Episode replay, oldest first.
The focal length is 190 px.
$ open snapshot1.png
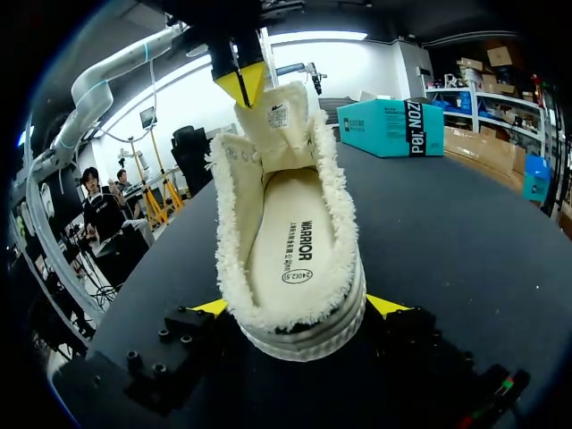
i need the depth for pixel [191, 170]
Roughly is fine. 174cm.
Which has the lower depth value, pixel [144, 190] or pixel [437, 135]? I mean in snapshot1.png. Pixel [437, 135].
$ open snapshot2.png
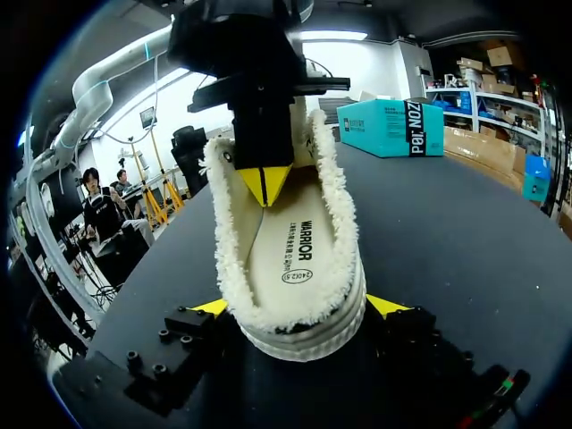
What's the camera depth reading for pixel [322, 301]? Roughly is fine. 6cm.
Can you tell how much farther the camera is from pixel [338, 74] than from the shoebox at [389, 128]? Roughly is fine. 206cm.
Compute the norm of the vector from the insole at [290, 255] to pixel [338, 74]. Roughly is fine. 361cm.
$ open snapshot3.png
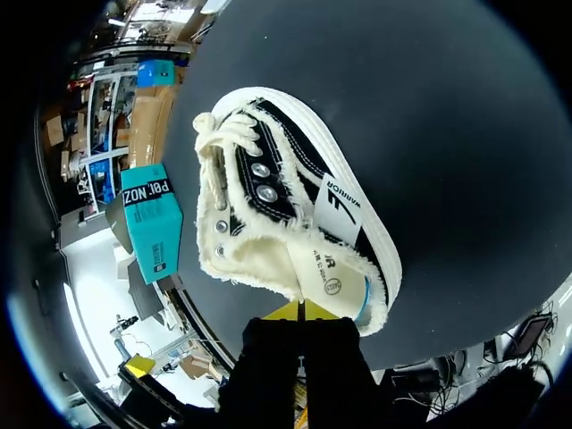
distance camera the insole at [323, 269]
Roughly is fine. 14cm.
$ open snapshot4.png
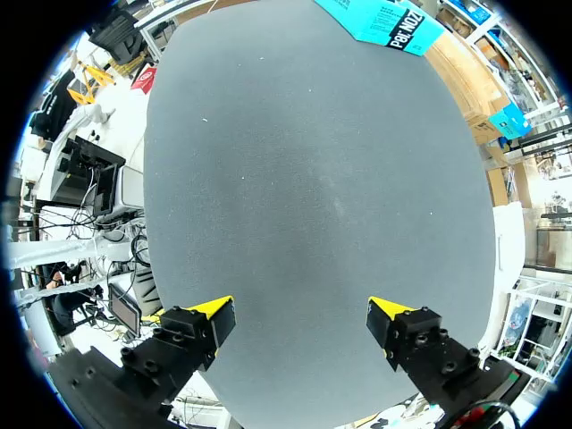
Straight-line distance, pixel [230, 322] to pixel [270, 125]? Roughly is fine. 23cm.
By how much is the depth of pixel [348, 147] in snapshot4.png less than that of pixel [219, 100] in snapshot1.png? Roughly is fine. 236cm.
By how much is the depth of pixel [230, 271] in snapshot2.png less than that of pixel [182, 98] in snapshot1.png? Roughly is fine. 232cm.
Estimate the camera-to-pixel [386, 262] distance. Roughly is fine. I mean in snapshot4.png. 24cm.
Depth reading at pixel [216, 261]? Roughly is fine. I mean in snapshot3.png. 13cm.
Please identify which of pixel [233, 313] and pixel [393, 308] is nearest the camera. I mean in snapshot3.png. Pixel [393, 308].
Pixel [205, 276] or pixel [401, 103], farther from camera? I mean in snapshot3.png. Pixel [205, 276].
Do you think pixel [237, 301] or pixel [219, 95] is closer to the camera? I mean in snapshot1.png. Pixel [237, 301].
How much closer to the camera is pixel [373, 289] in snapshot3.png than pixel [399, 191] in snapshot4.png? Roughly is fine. 13cm.
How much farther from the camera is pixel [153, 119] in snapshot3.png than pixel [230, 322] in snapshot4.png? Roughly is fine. 41cm.
